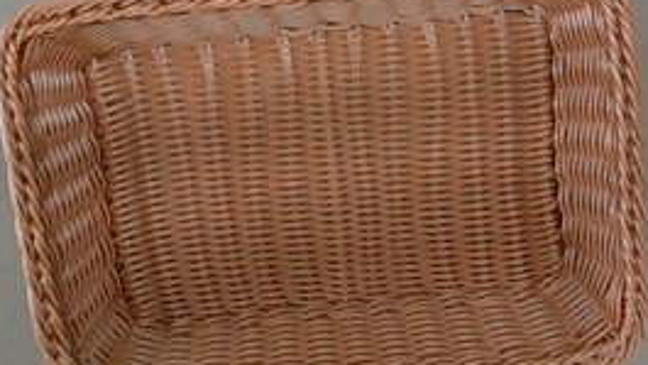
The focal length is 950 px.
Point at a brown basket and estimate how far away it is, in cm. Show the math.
Pixel: (350, 184)
Endpoints: (18, 217), (641, 155)
Apparent span = √((641 − 18)² + (217 − 155)²) = 626 px
Actual span ≈ 34.3 cm
Distance from the camera = focal length × actual span ÷ apparent span = 950 × 34.3 ÷ 626 = 52.1 cm
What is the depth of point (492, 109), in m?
0.573
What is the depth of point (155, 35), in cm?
54.6
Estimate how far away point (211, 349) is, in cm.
56.9
